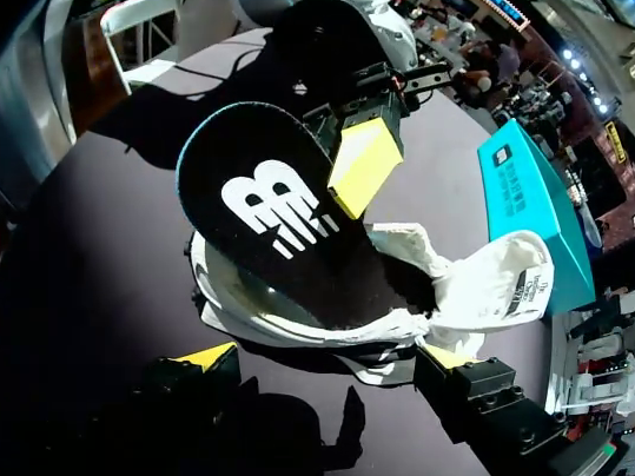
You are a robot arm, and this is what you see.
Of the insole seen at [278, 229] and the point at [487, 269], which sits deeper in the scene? I think the point at [487, 269].
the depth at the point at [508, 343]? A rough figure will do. Estimated at 0.29m.
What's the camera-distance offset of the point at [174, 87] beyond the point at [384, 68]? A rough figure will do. Something like 0.16m.
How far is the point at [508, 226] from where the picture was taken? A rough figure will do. Roughly 0.33m.
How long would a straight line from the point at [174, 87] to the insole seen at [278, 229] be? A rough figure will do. They're about 0.37m apart.
